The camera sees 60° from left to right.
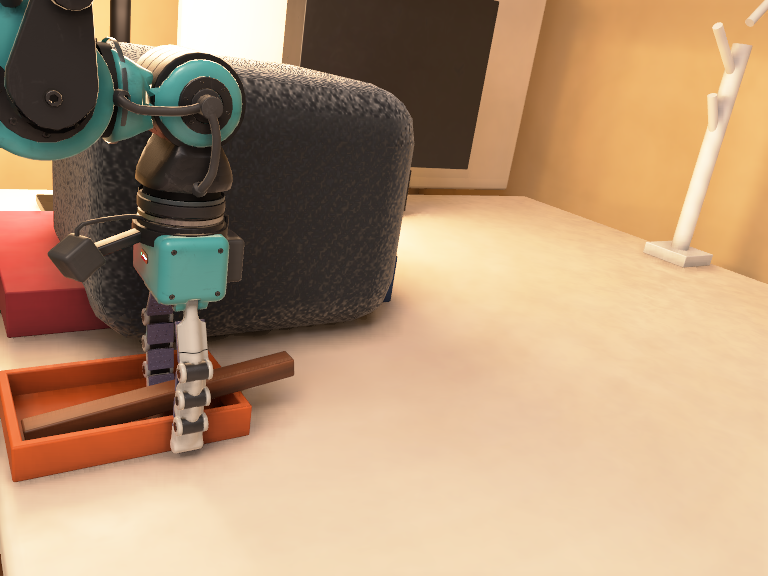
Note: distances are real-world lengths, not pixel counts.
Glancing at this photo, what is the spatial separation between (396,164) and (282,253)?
6.47 inches

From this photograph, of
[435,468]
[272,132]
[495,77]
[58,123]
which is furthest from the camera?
[495,77]

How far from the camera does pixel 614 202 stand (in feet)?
5.865

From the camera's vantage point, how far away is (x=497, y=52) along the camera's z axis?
172.3 cm

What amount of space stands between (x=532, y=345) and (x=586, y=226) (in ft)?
2.776

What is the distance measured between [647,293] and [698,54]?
751 mm

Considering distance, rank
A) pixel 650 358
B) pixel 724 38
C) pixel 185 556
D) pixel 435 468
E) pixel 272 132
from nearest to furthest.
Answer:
1. pixel 185 556
2. pixel 435 468
3. pixel 272 132
4. pixel 650 358
5. pixel 724 38

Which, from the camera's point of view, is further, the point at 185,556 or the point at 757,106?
the point at 757,106

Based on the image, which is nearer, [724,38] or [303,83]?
[303,83]

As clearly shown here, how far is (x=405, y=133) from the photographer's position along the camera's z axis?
0.744 m

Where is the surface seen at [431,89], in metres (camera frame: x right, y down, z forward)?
(0.100, -0.417, 1.390)

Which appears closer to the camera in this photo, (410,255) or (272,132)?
(272,132)

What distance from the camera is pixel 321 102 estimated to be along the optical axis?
0.681 metres

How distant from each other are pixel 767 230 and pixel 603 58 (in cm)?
64.2

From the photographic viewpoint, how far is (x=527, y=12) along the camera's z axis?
1729 mm

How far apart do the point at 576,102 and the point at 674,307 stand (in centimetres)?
95.0

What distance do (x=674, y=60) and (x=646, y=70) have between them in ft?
0.255

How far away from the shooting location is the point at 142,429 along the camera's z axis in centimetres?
51.4

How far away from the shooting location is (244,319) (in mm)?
714

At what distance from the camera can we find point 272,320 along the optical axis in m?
0.736

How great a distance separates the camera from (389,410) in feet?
2.127

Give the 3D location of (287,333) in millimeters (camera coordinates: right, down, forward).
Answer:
(-114, 54, 781)

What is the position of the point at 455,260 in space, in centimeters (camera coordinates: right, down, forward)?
(12.6, -4.9, 117.1)
